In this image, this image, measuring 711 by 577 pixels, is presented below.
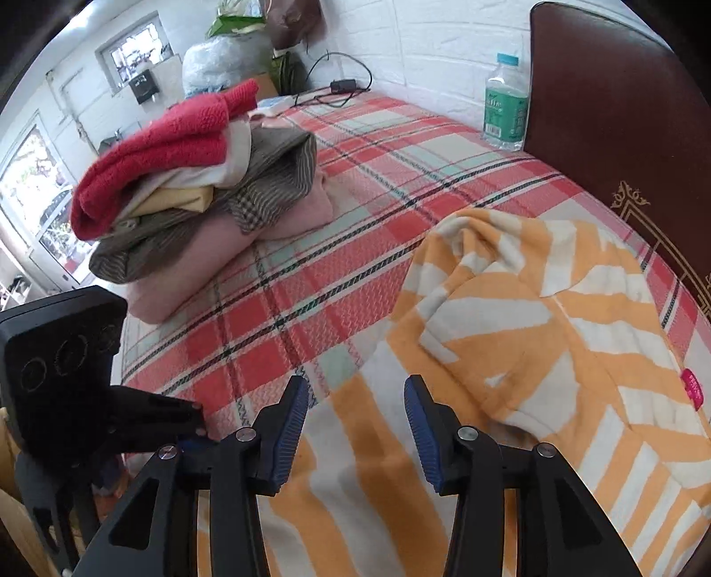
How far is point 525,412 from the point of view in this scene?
11.8cm

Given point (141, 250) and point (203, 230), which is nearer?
point (141, 250)

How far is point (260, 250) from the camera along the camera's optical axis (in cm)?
26.1

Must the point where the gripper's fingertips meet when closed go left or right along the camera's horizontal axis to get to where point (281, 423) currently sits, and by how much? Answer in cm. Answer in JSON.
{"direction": "left", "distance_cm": 2.7}

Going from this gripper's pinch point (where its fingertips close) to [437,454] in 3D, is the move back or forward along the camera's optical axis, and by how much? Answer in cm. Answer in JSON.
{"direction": "back", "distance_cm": 5.8}

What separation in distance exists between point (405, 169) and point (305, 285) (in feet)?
0.633

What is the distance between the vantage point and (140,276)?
0.181 meters

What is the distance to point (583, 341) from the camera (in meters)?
0.132

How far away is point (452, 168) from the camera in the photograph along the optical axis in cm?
28.0

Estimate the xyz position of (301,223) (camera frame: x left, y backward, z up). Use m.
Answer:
(0.053, -0.250, 0.084)

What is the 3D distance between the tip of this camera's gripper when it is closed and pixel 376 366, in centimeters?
3.6

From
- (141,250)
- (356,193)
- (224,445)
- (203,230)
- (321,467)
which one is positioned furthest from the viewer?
(356,193)

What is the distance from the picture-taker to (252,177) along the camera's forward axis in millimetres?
193

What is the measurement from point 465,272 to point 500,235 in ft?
0.158

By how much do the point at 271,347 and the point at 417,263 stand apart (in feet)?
0.415

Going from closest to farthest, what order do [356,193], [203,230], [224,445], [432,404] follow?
[224,445]
[432,404]
[203,230]
[356,193]

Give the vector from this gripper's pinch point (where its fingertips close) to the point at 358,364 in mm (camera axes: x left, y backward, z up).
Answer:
(0, -47, 1)

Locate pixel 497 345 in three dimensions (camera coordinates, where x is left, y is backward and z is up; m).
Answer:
(-0.078, -0.137, -0.019)

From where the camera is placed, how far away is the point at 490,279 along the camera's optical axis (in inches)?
6.34

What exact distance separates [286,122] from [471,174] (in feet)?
1.579

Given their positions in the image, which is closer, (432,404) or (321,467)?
(432,404)

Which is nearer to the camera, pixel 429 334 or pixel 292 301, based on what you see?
pixel 429 334

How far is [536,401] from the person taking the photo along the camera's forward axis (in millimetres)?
118

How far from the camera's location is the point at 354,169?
0.314m

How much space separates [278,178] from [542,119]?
1.179 ft

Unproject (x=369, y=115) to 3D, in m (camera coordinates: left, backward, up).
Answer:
(-0.024, -0.436, 0.383)

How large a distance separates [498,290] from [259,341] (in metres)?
0.175
